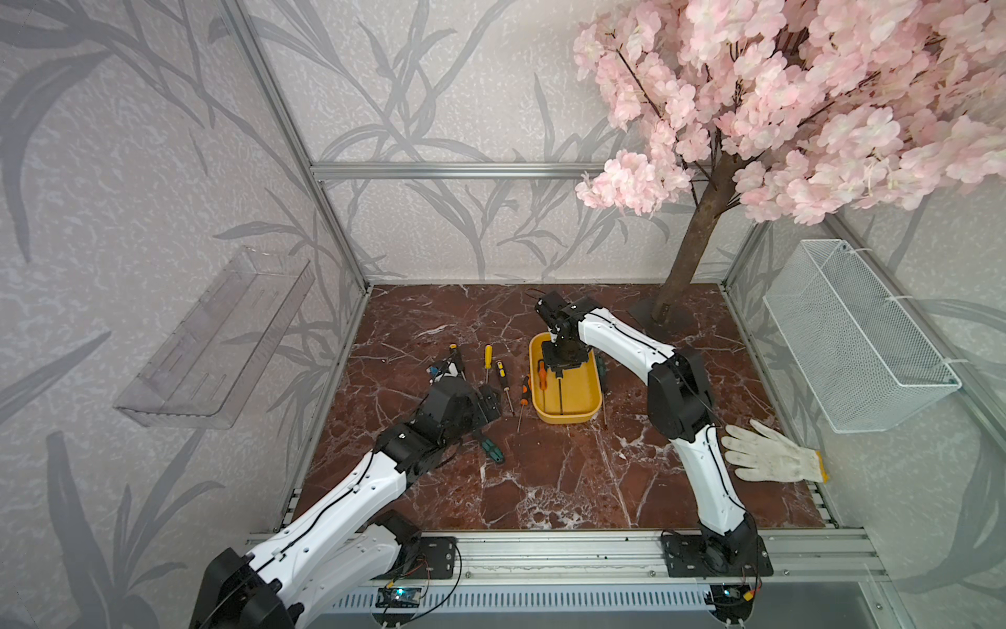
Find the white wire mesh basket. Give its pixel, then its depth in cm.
(859, 350), 64.3 cm
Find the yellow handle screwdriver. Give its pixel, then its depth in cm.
(488, 352), 104.5 cm
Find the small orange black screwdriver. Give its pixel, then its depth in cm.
(526, 382), 98.2 cm
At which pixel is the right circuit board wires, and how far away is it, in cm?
(732, 603), 73.0 cm
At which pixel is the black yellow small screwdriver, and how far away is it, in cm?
(502, 371), 100.2 cm
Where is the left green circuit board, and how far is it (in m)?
(393, 597), 0.716 m
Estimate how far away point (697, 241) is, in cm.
91.0
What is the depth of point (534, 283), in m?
1.244
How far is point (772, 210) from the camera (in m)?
0.634
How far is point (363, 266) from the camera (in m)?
1.211
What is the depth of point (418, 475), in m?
0.570
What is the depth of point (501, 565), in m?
0.744
